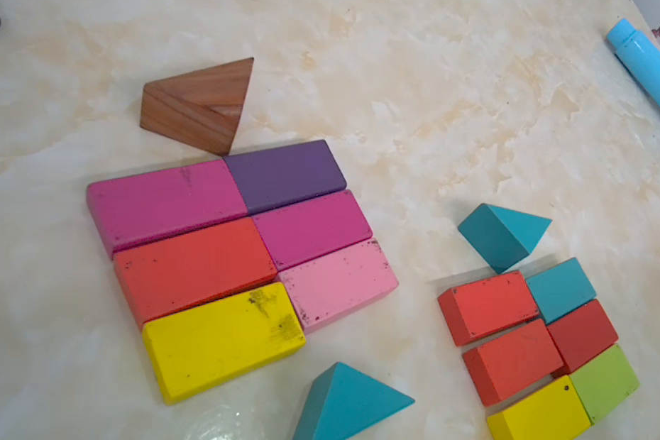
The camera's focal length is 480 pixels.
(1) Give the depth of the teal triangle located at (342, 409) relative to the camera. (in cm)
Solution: 19.4
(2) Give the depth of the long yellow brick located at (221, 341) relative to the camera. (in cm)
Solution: 19.6
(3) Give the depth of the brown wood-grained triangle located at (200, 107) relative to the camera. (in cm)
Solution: 22.0
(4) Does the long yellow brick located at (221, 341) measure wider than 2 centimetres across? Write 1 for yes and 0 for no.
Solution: 1
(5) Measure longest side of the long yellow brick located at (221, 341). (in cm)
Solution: 6.1
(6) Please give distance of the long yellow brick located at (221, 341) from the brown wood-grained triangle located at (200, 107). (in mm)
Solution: 102
